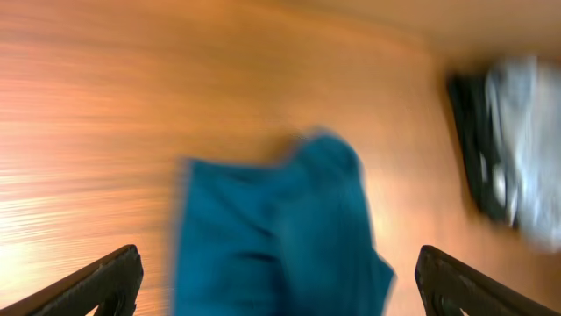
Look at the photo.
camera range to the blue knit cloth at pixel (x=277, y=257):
27.4 centimeters
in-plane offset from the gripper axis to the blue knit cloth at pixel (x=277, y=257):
0.3 centimeters left, then 13.3 centimeters down
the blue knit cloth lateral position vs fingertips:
0.3 centimeters left
